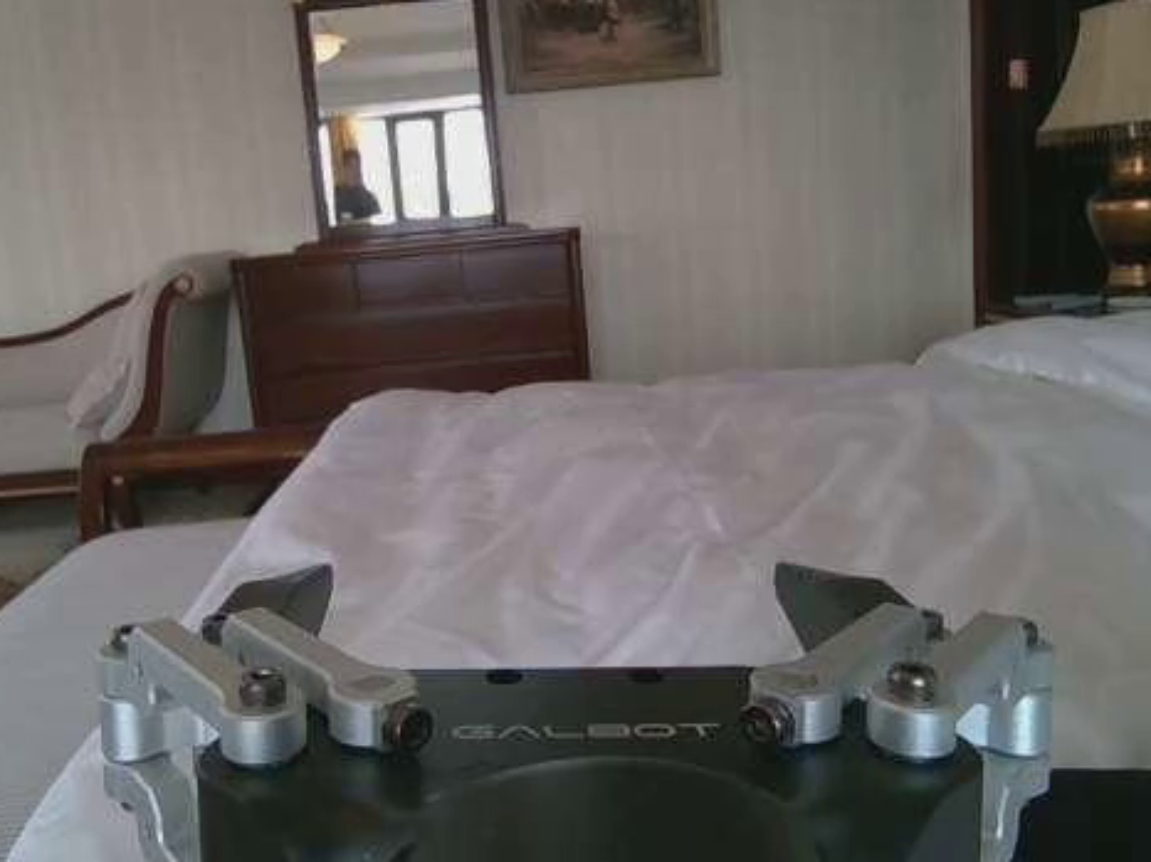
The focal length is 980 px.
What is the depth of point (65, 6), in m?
3.545
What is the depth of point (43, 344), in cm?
360.7
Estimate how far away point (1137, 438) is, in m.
1.084
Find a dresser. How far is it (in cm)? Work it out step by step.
Position in the image: (347, 322)
Endpoints: (245, 344), (582, 294)
Apparent size = √((582 - 245)² + (344 - 294)²) = 341 px
Real size ≈ 114.6 cm
Depth = focal length · real size / apparent size = 980 · 114.6 / 341 = 329.3 cm
